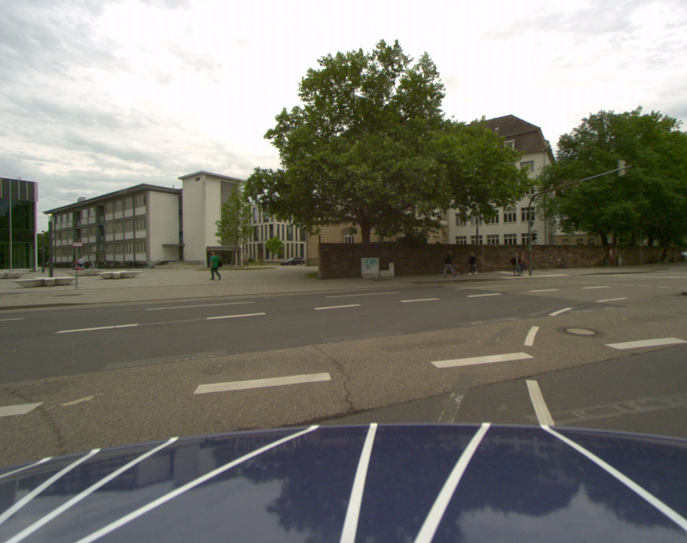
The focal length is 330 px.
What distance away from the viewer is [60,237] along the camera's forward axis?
233ft

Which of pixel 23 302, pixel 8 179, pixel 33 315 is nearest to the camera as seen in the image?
pixel 33 315

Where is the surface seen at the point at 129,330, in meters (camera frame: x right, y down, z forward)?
(-4.99, 1.37, 8.45)

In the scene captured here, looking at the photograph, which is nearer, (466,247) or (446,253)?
(446,253)

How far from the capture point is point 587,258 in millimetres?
31471

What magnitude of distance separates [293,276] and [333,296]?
10740mm

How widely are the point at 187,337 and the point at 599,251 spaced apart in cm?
3914

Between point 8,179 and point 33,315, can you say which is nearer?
point 33,315

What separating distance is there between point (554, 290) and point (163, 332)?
13039 mm

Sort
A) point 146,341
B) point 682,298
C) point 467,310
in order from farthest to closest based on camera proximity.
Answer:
point 682,298 → point 467,310 → point 146,341

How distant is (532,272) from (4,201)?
2050 inches

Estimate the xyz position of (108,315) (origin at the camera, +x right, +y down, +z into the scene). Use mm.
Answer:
(-7426, 1363, 11485)

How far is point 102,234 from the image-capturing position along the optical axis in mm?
59012

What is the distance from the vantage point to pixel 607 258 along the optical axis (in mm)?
31764

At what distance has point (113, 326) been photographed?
9147mm

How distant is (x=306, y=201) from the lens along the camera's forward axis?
81.5ft

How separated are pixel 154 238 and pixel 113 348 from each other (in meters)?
46.9

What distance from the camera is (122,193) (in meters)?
51.0

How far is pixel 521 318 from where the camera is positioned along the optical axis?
7.26m

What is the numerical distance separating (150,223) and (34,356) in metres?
46.9

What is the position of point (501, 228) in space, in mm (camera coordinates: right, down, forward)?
(22228, -5941, 44431)

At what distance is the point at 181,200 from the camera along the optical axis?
53844mm
